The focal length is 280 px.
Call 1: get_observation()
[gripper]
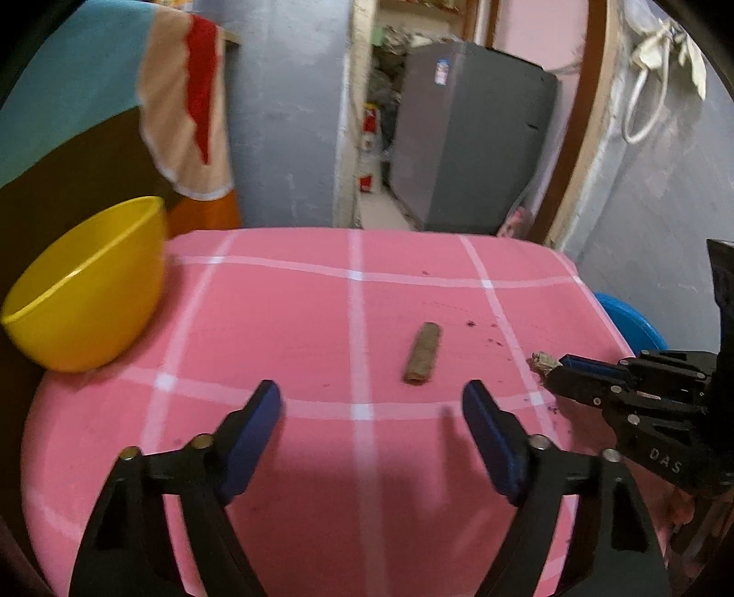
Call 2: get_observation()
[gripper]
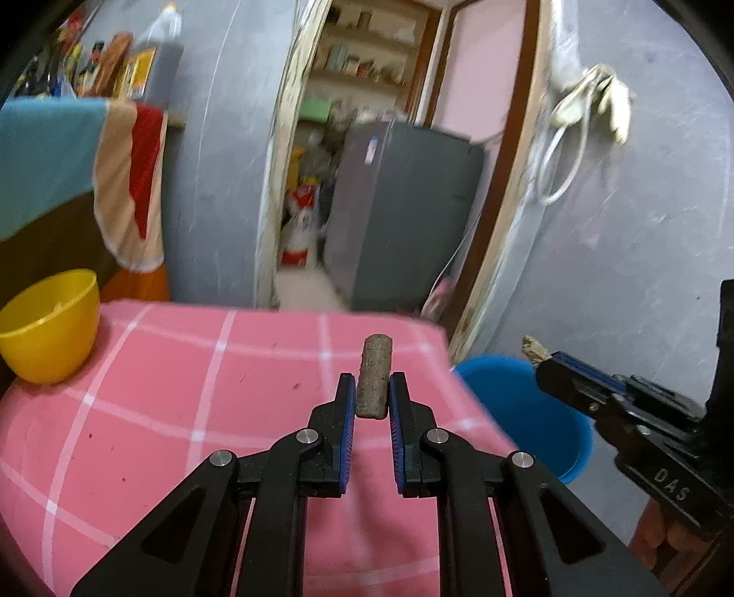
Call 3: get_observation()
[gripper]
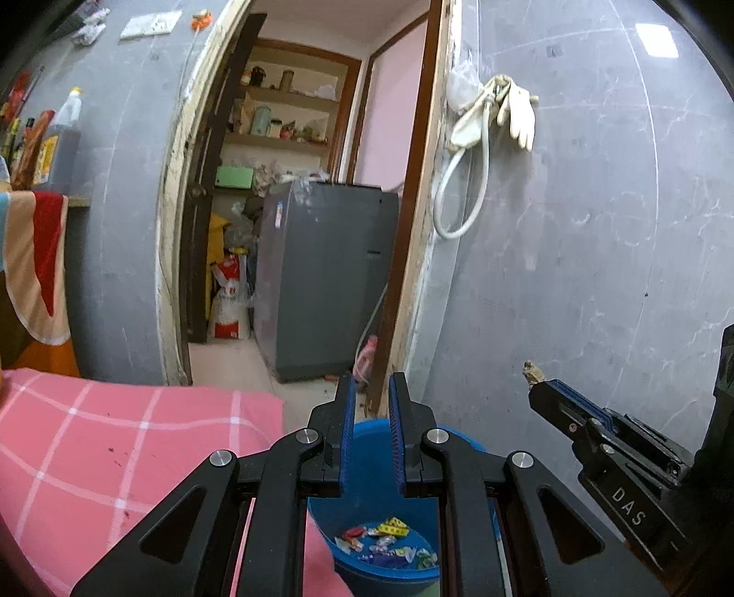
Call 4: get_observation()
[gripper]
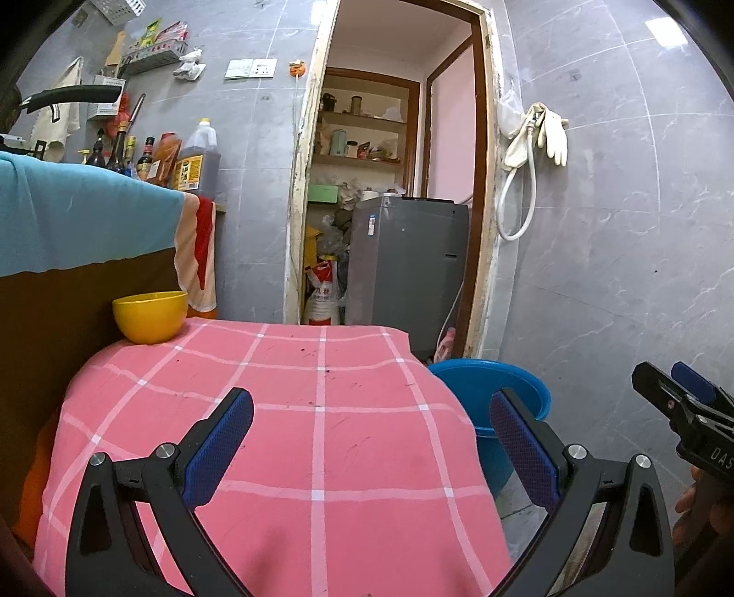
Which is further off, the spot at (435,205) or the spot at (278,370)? the spot at (435,205)
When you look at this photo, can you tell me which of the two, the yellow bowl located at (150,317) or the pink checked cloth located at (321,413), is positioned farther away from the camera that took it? the yellow bowl
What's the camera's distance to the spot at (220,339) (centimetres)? 39.6 cm
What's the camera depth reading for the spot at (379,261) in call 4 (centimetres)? 126.7 cm
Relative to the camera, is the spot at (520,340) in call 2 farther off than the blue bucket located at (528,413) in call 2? yes
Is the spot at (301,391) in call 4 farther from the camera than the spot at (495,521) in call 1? yes
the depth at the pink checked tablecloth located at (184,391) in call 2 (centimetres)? 18.7 cm
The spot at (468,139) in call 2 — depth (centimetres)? 97.4 cm
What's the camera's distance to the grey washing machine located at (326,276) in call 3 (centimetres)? 110.8 cm
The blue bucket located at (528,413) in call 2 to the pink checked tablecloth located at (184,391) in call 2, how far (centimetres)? 54.4 cm
